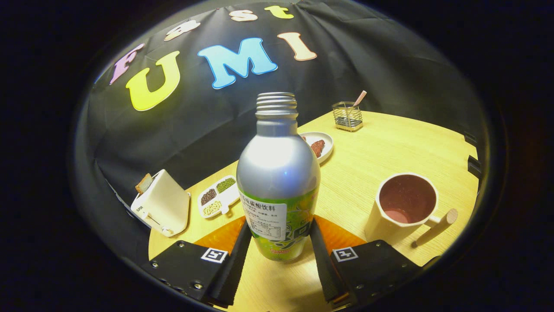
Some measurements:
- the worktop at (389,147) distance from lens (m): 0.318
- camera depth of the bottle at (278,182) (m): 0.081
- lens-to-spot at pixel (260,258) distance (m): 0.180
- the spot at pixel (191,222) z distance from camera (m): 0.296
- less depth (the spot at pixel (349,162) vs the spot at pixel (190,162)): spot at pixel (349,162)
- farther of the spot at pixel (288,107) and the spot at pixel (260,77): spot at pixel (260,77)
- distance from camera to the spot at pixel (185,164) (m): 0.522
